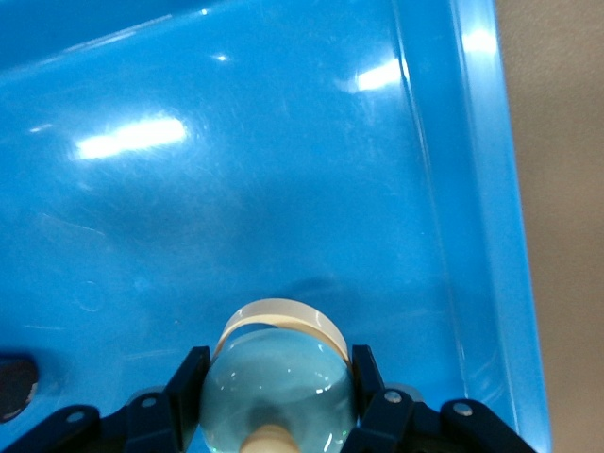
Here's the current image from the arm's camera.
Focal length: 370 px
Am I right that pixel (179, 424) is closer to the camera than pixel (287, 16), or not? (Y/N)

Y.

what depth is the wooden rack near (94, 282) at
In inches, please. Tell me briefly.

I can't see the wooden rack here.

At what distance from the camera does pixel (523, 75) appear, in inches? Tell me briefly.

From where the picture was taken, pixel (523, 75) is about 5.8 inches away.

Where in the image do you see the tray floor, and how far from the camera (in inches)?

(283, 171), 6.3 inches

